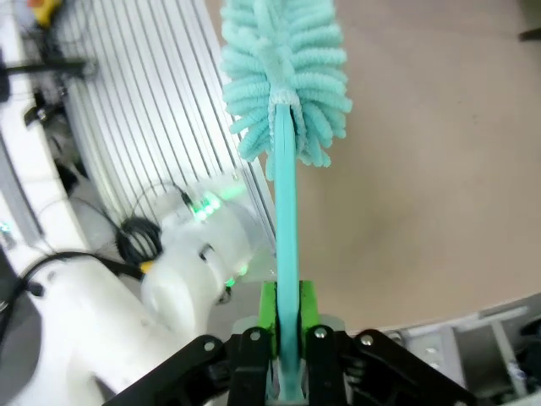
- Compare the depth of the point at (307,339) and the point at (408,321); which is closer to the camera? Use a full sentence.
- Between the point at (307,339) and the point at (408,321), the lens is nearest to the point at (307,339).
- The point at (264,326) — depth in m? Use a full sentence.
- Looking through the camera, the point at (264,326) is about 0.108 metres away.
- Compute the depth difference, the point at (99,86) minus the point at (420,48). Report lengths in m. Use a full sentence.
- The front-to-back separation from the point at (420,48) back to the point at (99,86) is 0.325 metres.
- Compare the depth of the point at (125,47) and the point at (498,44). Which is farther? Use a full sentence.
- Given the point at (125,47) and the point at (498,44), the farther one from the lens is the point at (125,47).
- How far do you reckon the point at (125,47) is from the point at (264,326) in m? Reply in plain English.
- Straight-line distance, the point at (125,47) to the point at (264,326): 0.667 metres.
- Next, the distance between the point at (99,86) and the point at (498,44). Report lengths in m. Use a full sentence.
- The Euclidean distance from the point at (99,86) to the point at (498,44) measures 0.761 metres.
